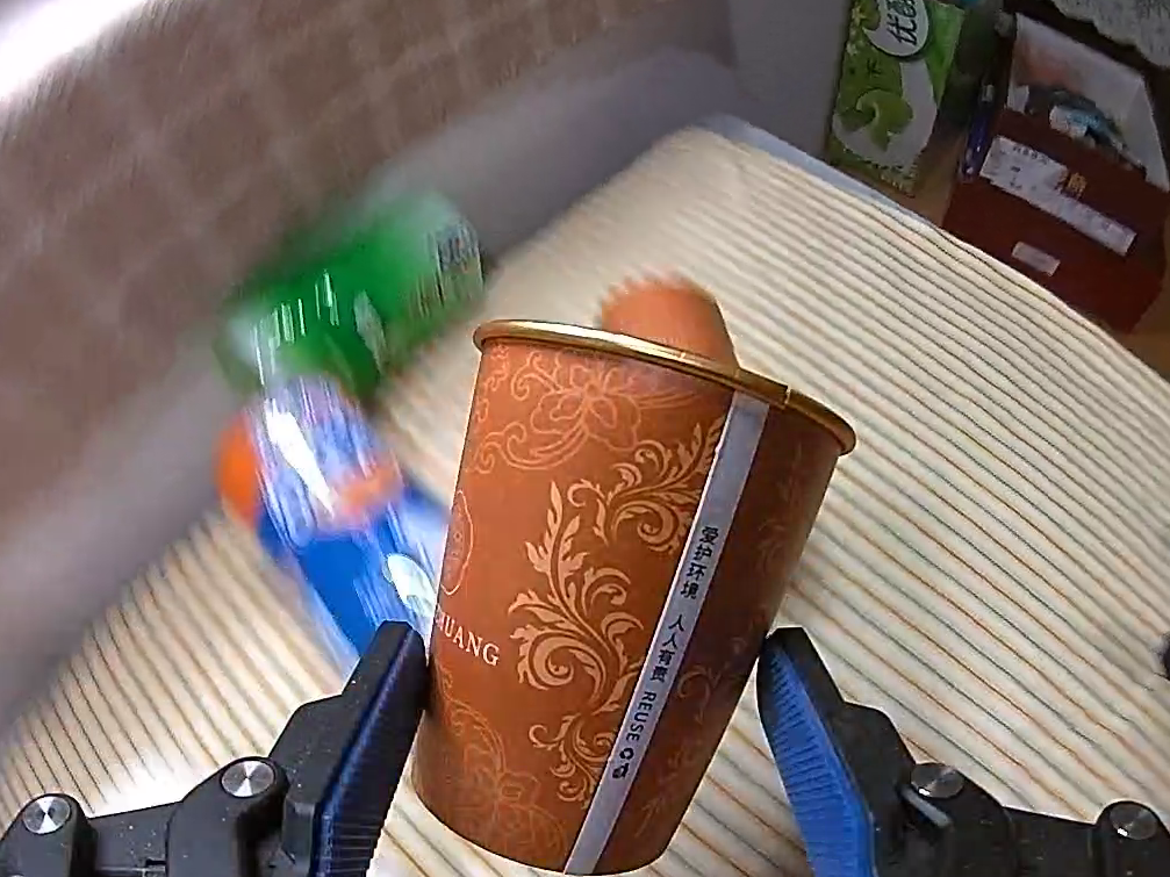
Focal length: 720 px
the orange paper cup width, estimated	5.0 centimeters
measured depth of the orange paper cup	9.4 centimeters
